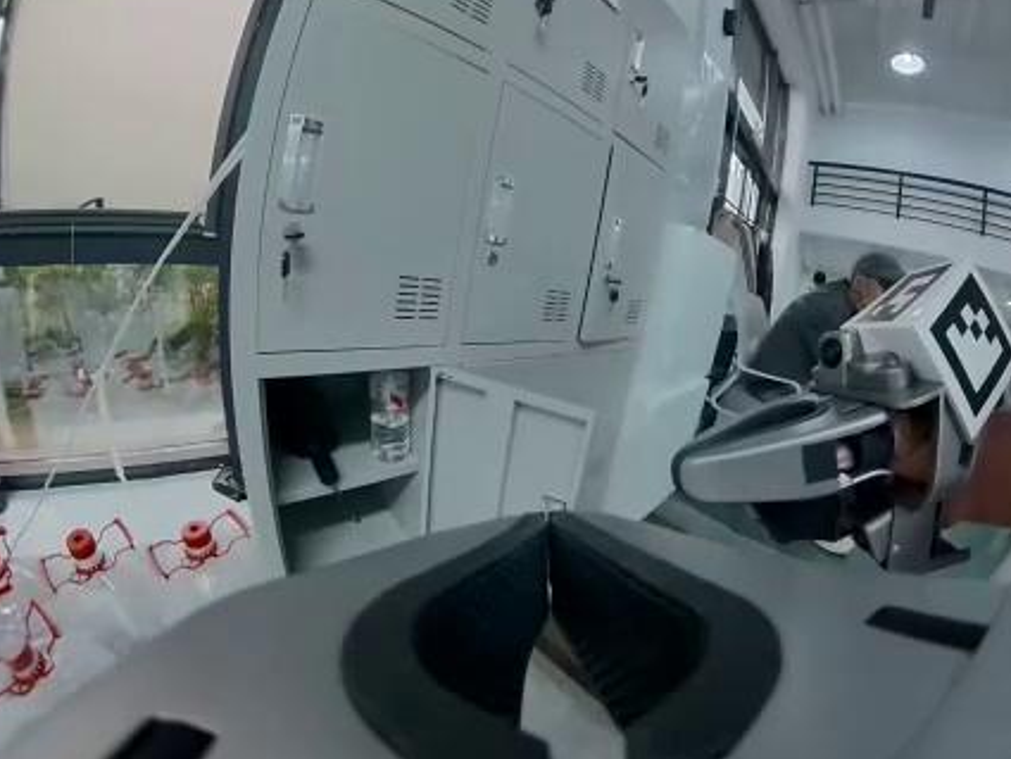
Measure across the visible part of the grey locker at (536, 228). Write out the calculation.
True span ≈ 42.4 cm
Edges: (516, 341), (557, 114)
Span in pixels = √((557 − 516)² + (341 − 114)²) = 231 px
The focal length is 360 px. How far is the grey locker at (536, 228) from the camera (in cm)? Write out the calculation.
Distance from the camera = focal length × true span ÷ span in pixels = 360 × 42.4 ÷ 231 = 66.1 cm
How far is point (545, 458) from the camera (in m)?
0.51
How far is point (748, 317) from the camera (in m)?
1.56
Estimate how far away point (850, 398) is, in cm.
16.5
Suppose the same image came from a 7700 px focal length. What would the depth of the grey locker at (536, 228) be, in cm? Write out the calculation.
Distance from the camera = focal length × true span ÷ span in pixels = 7700 × 42.4 ÷ 231 = 1413.3 cm
